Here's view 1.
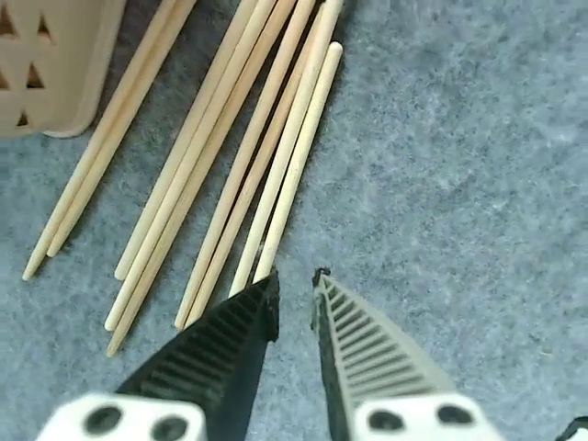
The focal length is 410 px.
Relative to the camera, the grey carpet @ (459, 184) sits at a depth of 15.5 centimetres.
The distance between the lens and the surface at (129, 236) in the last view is 18.9 centimetres.
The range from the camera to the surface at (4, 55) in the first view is 12.2 centimetres.
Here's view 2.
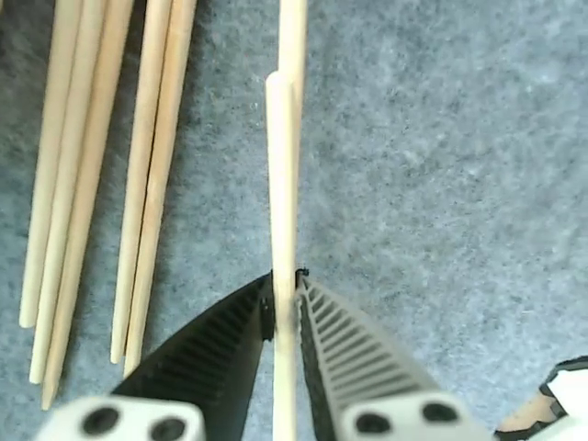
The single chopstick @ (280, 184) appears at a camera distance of 10.9 centimetres.
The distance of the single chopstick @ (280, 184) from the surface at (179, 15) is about 4.9 centimetres.
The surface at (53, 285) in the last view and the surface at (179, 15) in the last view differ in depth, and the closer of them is the surface at (179, 15) in the last view.
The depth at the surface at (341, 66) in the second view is 11.4 centimetres.
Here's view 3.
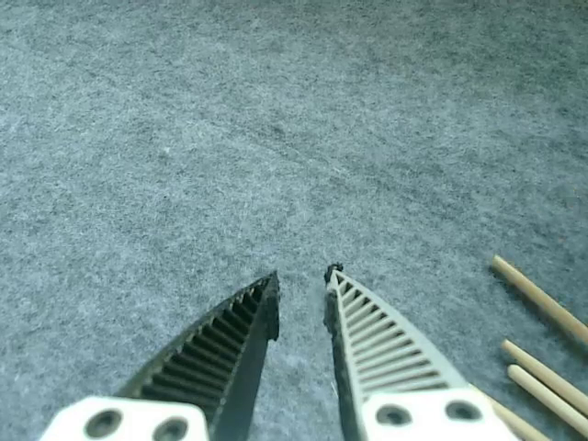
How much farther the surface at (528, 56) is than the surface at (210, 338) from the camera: 14.6 centimetres.
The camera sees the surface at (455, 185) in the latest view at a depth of 20.6 centimetres.
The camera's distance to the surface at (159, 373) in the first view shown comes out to 8.9 centimetres.
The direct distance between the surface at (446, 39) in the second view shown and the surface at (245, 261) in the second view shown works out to 9.1 centimetres.
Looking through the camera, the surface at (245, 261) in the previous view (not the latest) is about 14.5 centimetres away.
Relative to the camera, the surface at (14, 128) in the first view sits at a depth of 14.2 centimetres.
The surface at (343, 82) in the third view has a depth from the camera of 24.1 centimetres.
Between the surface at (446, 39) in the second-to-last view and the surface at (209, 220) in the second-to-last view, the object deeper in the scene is the surface at (209, 220) in the second-to-last view.
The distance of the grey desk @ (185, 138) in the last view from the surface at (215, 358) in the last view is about 15.4 centimetres.
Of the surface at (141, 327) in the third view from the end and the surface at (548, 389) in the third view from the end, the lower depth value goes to the surface at (548, 389) in the third view from the end.
